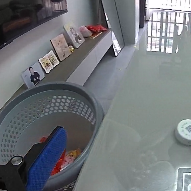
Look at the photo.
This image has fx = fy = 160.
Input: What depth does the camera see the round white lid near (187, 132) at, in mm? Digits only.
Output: 182
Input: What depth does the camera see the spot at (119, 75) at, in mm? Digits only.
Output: 1682
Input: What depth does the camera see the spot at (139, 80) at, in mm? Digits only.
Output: 313
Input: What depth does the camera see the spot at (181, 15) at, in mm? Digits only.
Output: 761
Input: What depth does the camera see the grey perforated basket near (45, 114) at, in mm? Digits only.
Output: 423
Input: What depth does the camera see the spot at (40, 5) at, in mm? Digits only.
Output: 921
